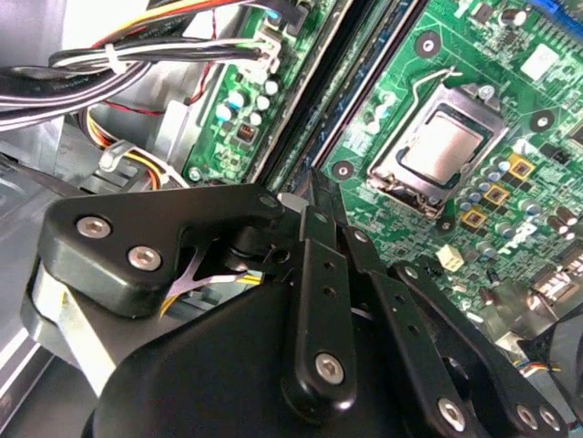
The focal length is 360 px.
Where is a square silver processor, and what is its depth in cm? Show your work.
Pixel: (438, 146)
Edges: (394, 199), (478, 99)
Apparent span = sqrt((478 - 394)^2 + (199 - 99)^2) = 131 px
True span ≈ 6.7 cm
Depth = focal length * true span / apparent span = 360 * 6.7 / 131 = 18.4 cm
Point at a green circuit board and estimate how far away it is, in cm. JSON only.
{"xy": [233, 140], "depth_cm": 19.9}
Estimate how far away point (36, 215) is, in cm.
14.5
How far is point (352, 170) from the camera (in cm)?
20.5
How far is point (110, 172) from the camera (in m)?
0.218
